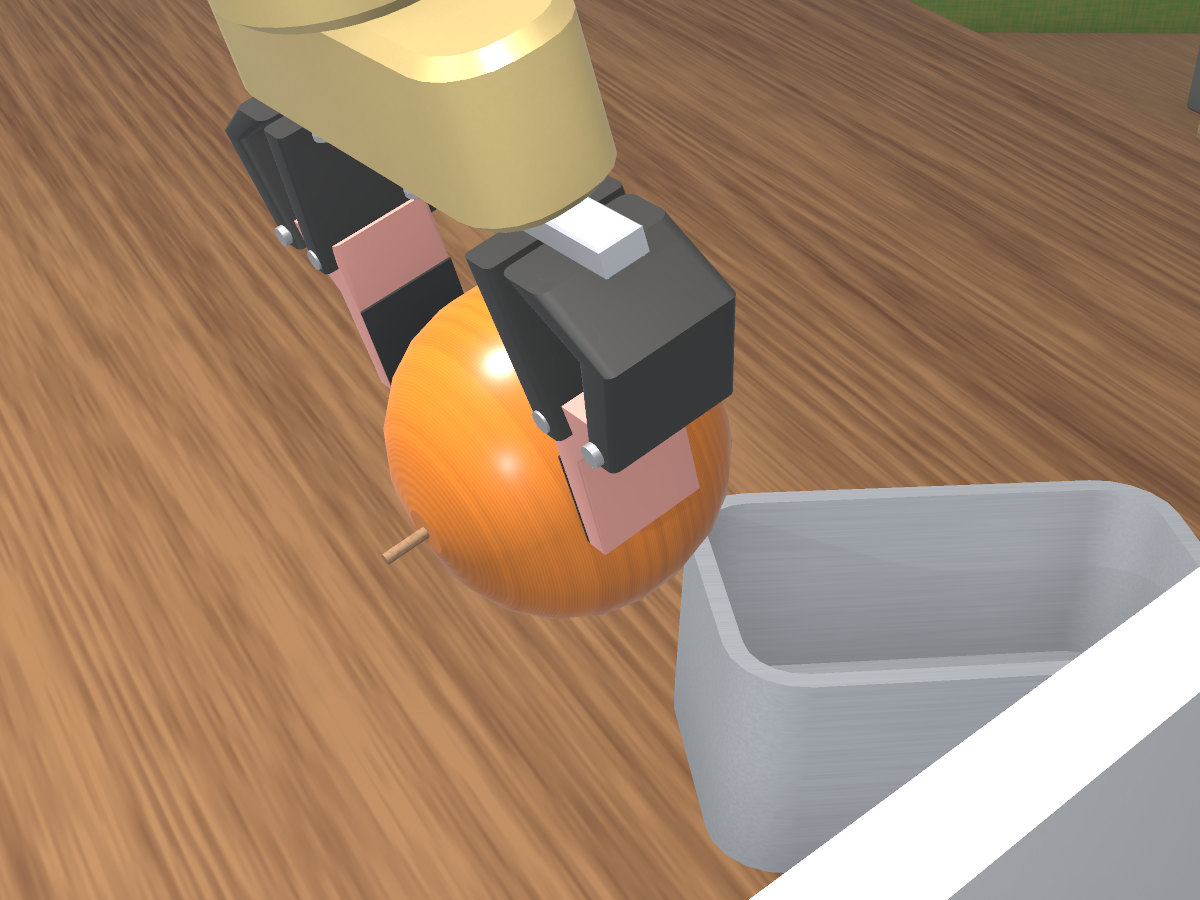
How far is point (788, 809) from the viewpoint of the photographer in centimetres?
48.2

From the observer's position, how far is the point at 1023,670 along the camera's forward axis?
47.0cm

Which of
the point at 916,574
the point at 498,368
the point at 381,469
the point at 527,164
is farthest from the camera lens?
the point at 381,469

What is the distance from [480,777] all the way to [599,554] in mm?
188

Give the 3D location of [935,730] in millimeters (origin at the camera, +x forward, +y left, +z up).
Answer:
(474, -88, -73)

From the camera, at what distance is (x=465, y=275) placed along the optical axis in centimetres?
80.9

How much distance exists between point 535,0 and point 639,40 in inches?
33.13

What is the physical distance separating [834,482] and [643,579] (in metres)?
0.315

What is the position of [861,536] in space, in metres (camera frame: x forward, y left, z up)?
(0.546, -0.079, -0.026)

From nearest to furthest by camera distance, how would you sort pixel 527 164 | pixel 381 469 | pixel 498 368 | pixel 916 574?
pixel 527 164 → pixel 498 368 → pixel 916 574 → pixel 381 469

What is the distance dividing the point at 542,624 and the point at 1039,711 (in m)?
0.387

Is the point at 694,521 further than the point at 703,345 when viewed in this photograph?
Yes

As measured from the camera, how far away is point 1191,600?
226 millimetres

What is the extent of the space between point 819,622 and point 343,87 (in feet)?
0.991

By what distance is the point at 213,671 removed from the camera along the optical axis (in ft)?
1.833

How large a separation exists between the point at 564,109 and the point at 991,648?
1.118 ft

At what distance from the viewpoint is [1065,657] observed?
57.7 cm

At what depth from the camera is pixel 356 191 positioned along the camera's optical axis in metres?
0.371

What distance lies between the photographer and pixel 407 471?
0.363 metres

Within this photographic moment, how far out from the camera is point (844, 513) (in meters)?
0.541

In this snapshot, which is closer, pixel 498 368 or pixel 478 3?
pixel 478 3

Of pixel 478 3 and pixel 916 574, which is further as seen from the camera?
pixel 916 574

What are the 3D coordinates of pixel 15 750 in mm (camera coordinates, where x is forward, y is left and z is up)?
(524, 169, -87)
